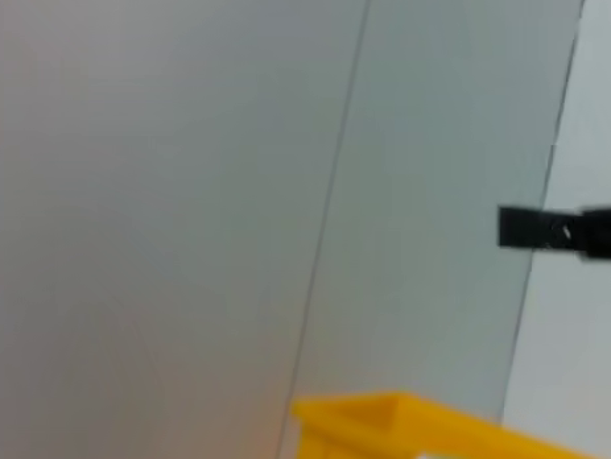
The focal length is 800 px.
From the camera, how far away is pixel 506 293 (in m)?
0.924

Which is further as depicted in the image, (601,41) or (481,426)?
(601,41)

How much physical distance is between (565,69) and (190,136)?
0.591 metres

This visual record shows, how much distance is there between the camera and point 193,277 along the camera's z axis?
54.4cm

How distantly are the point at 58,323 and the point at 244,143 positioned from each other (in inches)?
6.91

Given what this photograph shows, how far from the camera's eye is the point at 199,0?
51.1 cm

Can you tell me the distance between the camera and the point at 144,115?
492 mm

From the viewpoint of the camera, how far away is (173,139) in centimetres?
51.2

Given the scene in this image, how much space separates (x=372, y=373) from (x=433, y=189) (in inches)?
7.22

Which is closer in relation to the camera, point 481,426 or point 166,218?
point 166,218

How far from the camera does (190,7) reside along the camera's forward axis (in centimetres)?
50.6

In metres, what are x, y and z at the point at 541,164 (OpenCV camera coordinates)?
(0.279, -0.077, 0.943)

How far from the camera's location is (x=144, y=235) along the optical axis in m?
0.507

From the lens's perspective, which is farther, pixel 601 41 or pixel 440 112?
pixel 601 41

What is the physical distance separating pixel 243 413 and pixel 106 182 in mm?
218

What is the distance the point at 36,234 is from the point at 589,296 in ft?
2.198

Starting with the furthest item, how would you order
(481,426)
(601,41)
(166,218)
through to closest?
1. (601,41)
2. (481,426)
3. (166,218)

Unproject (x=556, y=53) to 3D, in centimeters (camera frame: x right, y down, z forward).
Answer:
(29.1, -20.5, 92.5)

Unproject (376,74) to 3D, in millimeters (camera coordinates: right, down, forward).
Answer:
(59, -129, 665)

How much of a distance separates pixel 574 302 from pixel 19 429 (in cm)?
66.2

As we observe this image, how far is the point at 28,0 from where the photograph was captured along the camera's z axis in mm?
426

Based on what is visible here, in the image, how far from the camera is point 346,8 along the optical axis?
62.2 centimetres

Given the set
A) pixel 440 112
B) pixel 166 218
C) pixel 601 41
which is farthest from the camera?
pixel 601 41
